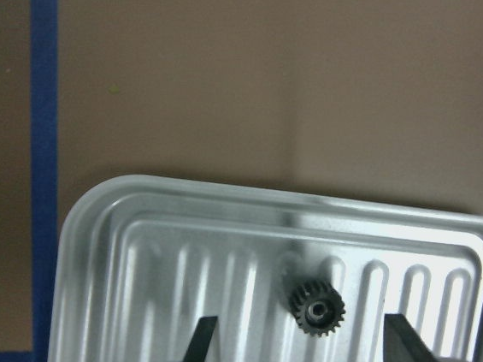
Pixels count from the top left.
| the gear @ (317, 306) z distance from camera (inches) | 7 |
